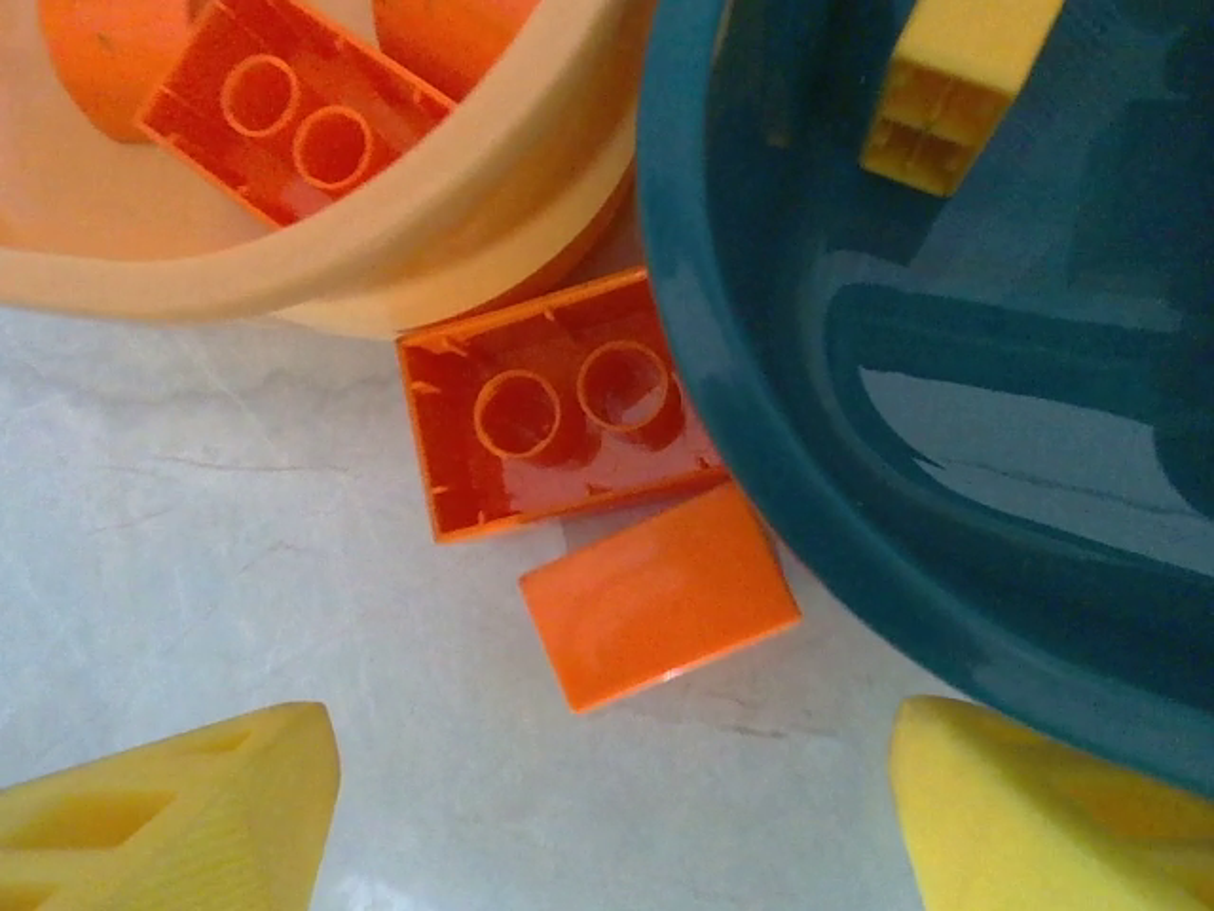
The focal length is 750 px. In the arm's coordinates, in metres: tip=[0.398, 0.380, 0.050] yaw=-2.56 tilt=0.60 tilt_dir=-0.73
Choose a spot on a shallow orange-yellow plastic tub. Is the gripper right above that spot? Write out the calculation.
Shallow orange-yellow plastic tub: pixel (380, 257)
Spot straight below the gripper: (643, 691)
Gap right in the picture: about -0.015 m
Gap up in the picture: about 0.050 m
Picture right, in the arm's axes = (cos(yaw), sin(yaw)) = (cos(-2.56), sin(-2.56)) = (-0.836, -0.549)
Picture up, in the arm's axes = (-sin(yaw), cos(yaw)) = (0.549, -0.836)
Move = gap right * picture right + gap up * picture up = -0.015 * (-0.836, -0.549) + 0.050 * (0.549, -0.836) = (0.040, -0.034) m
Goal = tip + move = (0.398, 0.380) + (0.040, -0.034) = (0.438, 0.346) m
Length of the move = sqrt(0.040^2 + (-0.034)^2) = 0.052 m
Lined up (within 0.02 m)? 0.052 >= 0.02, so no
